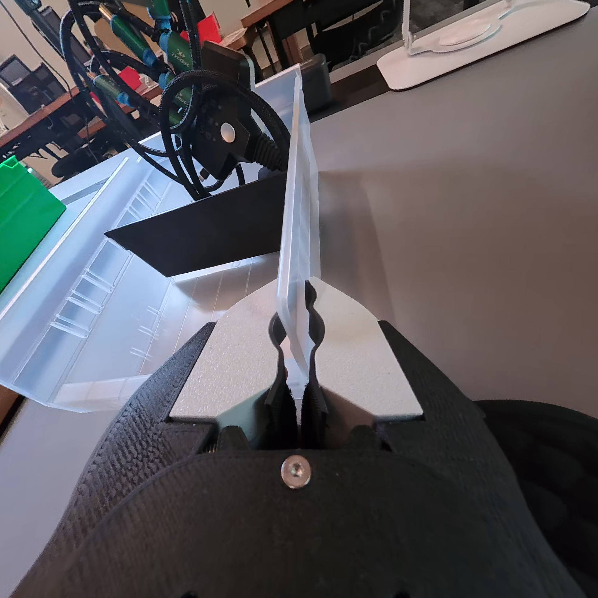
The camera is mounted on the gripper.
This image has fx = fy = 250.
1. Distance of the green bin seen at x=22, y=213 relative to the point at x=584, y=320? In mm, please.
Estimated: 737 mm.
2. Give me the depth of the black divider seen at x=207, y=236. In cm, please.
23.0 cm, roughly.
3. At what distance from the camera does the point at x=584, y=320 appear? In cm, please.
That's 14.0 cm.
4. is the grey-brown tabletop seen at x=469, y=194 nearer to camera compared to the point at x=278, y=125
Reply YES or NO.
NO
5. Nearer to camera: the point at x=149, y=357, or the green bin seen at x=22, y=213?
The closer one is the point at x=149, y=357.
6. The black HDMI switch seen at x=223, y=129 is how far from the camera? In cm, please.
Its depth is about 20.7 cm.
